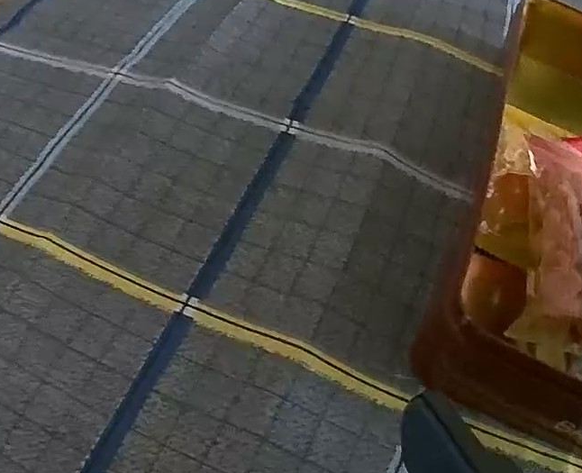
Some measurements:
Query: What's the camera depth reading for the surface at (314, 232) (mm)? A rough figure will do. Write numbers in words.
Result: Two hundred forty-two millimetres.
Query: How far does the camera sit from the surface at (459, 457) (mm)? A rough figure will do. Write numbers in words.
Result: Eighty-seven millimetres.
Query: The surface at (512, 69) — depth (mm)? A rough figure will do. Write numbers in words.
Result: Two hundred forty-three millimetres.
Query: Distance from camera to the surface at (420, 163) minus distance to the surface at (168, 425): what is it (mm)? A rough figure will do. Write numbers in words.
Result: Seventy-nine millimetres.
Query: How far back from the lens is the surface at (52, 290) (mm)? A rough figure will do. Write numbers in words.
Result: Two hundred sixteen millimetres.
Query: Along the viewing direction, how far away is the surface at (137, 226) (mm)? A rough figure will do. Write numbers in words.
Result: Two hundred thirty-eight millimetres.
